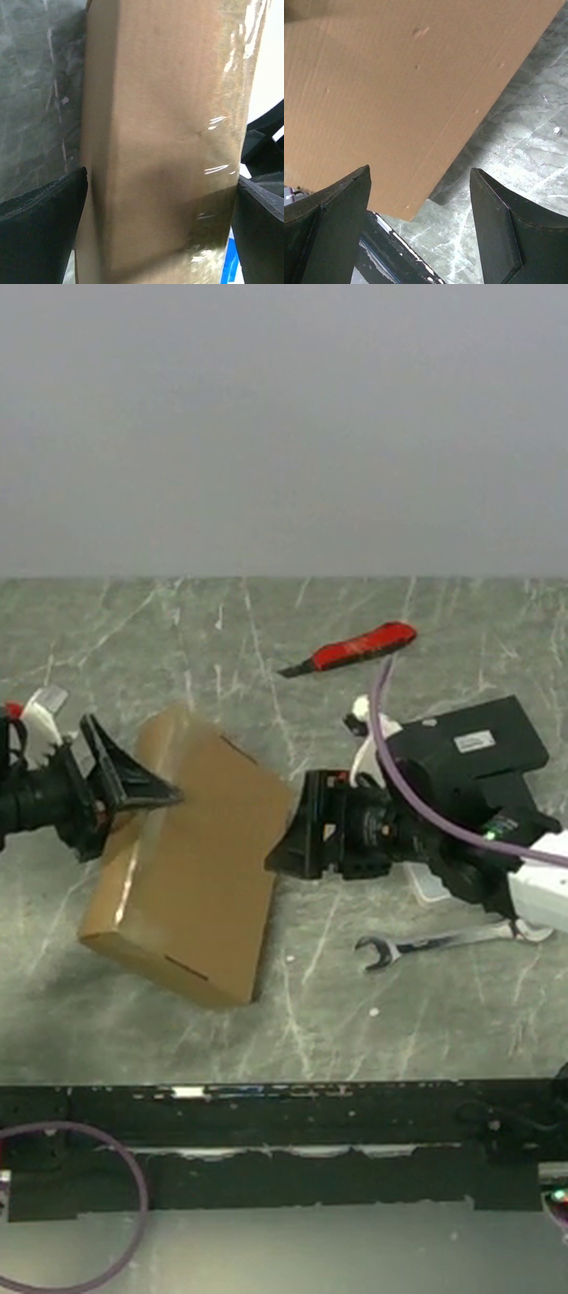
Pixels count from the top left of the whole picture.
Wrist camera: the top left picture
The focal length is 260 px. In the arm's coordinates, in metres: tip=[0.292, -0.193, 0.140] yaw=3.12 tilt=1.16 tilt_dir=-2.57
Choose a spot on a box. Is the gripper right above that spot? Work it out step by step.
Box: at (164, 106)
Where the gripper would land: (16, 137)
Offset right in the image ≈ -0.028 m (measured in the arm's xy plane; from this camera angle, the point appears right of the landing spot)
Offset up in the image ≈ 0.046 m
Image right, in the arm's axes = (cos(yaw), sin(yaw)) = (cos(3.12), sin(3.12)) = (-1.000, 0.022)
Image up, in the arm's axes = (-sin(yaw), cos(yaw)) = (-0.022, -1.000)
Move = offset right × image right + offset up × image up = -0.028 × (-1.000, 0.022) + 0.046 × (-0.022, -1.000) = (0.027, -0.047) m
Target = tip + move = (0.292, -0.193) + (0.027, -0.047) = (0.319, -0.240) m
Length of the move = √(0.027² + (-0.047)²) = 0.054 m
Lined up (within 0.02 m)? 0.054 ≥ 0.02, so no
